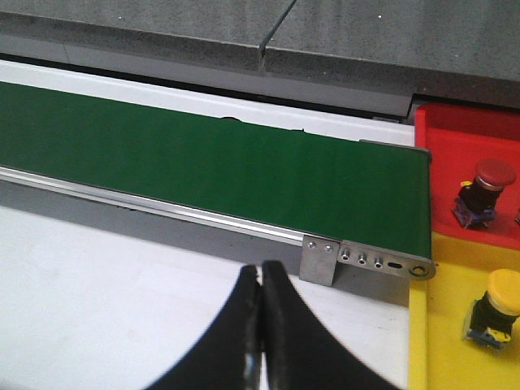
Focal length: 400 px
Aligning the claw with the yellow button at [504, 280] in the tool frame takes 7 in right and 4 in down.
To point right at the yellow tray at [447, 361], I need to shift 6 in right and 7 in down.
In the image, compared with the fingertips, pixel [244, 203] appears higher.
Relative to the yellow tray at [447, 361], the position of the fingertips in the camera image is higher.
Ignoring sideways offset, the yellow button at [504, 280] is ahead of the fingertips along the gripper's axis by 7 in.
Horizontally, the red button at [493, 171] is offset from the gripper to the right.
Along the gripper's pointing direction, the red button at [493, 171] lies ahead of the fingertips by 11 in.
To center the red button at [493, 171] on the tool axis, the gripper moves 9 in right and 2 in down.
